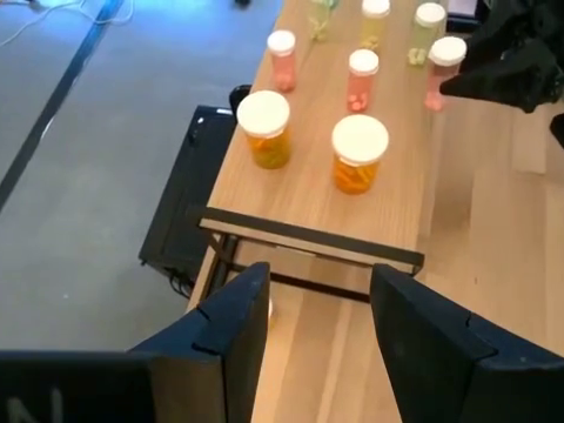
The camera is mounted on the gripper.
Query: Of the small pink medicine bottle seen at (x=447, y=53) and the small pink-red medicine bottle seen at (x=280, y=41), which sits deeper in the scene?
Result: the small pink-red medicine bottle
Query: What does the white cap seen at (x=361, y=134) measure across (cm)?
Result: 4.6 cm
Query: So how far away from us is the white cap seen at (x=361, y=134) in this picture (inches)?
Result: 12.6 in
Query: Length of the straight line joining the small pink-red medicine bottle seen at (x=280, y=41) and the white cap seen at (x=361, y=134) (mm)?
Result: 139 mm
